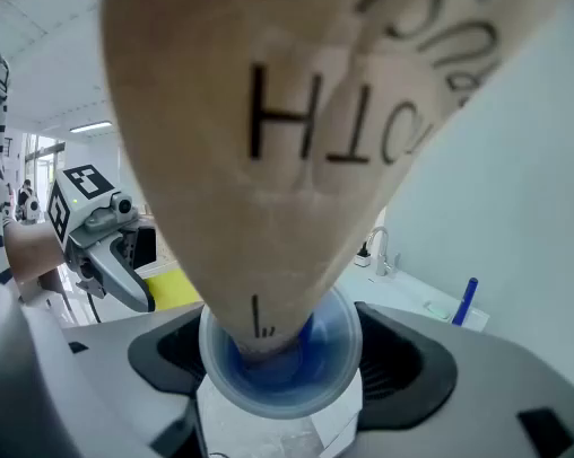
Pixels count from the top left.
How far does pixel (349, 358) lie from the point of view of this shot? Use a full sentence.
Pixel (349, 358) is at a depth of 0.078 m.
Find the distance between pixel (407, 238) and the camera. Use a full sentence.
The depth of pixel (407, 238) is 0.801 m.
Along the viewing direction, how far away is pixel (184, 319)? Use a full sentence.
From the viewpoint of this photo, pixel (184, 319) is 0.073 m away.
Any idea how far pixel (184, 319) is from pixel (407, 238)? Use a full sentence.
A string stretched from pixel (184, 319) to pixel (407, 238) would measure 1.003 m.
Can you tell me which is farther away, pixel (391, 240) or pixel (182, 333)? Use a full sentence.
Comparing pixel (182, 333) and pixel (391, 240), the more distant object is pixel (391, 240).
